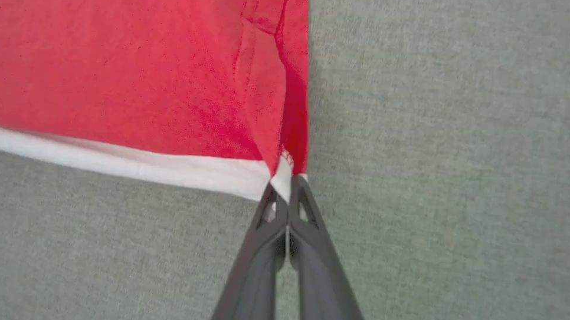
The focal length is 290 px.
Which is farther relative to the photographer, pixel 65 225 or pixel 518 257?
pixel 65 225

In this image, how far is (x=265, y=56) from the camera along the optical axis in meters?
0.127

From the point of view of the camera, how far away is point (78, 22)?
149 mm

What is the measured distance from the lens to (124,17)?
0.147 metres

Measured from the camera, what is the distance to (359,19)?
0.458 ft

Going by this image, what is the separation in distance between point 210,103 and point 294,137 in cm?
4.2

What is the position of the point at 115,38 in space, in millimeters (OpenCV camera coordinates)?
(-87, -62, 146)

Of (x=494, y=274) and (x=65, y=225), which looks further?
(x=65, y=225)

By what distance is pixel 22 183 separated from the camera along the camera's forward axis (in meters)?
0.148

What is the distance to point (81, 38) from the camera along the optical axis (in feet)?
0.484

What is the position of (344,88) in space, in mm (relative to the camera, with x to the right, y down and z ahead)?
(27, -33, 134)

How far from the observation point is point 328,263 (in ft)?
0.223

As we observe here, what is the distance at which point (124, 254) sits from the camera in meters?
0.136

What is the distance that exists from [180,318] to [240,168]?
0.071 m

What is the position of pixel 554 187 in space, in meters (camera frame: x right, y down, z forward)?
(0.113, 0.012, 0.118)

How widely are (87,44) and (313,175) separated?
0.134 m

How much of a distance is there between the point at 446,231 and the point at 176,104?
0.431ft

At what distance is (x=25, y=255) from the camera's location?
0.471 feet

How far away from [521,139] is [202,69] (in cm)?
14.6

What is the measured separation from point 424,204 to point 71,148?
0.535 ft
